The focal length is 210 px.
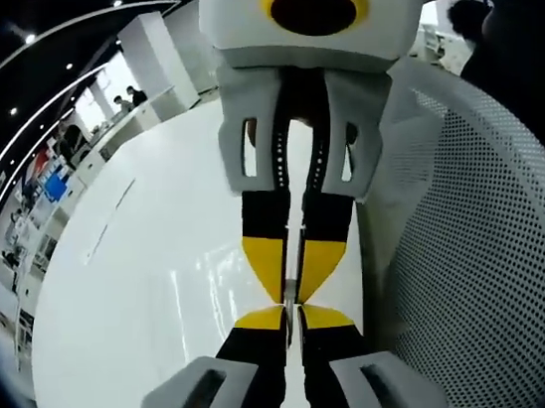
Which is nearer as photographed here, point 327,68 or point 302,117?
point 327,68

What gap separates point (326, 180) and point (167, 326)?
0.840 feet

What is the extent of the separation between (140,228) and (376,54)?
1.439 feet

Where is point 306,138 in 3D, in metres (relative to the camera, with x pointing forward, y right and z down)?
(0.369, 0.061, -0.120)

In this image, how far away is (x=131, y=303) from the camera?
0.248 meters

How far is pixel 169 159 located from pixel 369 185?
55.1cm

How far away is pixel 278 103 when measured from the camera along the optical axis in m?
0.088

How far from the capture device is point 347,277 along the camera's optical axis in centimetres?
18.9

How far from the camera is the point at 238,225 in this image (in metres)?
0.281

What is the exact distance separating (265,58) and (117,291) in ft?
1.307

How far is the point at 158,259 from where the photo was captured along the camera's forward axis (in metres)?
0.289

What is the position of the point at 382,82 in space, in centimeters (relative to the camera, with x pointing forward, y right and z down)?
(7.5, 4.9, -5.6)

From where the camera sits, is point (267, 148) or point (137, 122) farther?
point (137, 122)

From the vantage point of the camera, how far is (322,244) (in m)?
0.103

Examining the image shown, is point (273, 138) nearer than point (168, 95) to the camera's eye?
Yes

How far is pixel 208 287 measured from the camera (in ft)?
0.759

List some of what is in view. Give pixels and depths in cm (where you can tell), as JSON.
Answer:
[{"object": "white table", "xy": [133, 298], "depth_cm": 25.4}, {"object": "resealable bag", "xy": [289, 313]}]

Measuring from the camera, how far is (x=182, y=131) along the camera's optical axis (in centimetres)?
64.9
